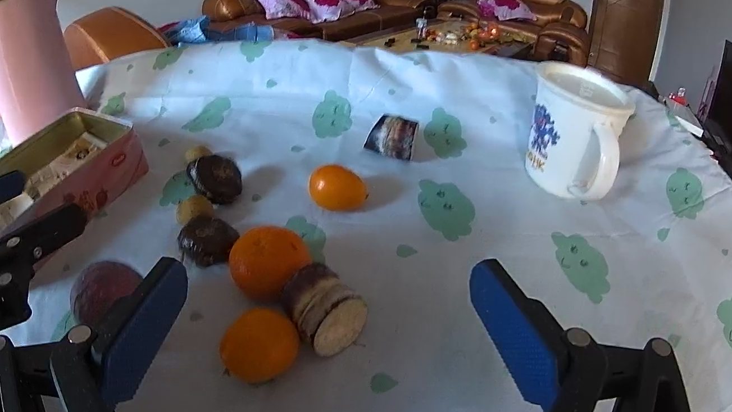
If this photo were flipped horizontally, left to right, would the pink jug be on the left or right side of the white mug? Return JSON. -> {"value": "right"}
After a 90-degree clockwise rotation of the image, is the pink jug positioned above or below the white mug? Return JSON. -> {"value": "above"}
A robot reported the white mug as the less distant object compared with the pink jug. Was that report accurate? Return JSON. -> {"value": "yes"}
Moving at the same steady speed straight from the camera, which could the gripper reach last, the white mug or the pink jug? Return JSON. -> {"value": "the pink jug"}
